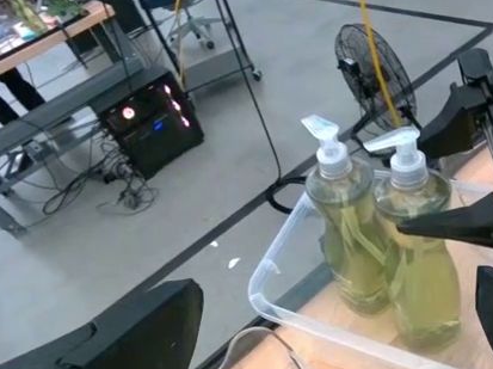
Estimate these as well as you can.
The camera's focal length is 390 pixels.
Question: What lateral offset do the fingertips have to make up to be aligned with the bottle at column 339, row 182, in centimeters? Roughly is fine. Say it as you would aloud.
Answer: two centimetres right

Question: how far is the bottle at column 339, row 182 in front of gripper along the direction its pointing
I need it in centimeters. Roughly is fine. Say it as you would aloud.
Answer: twenty-two centimetres

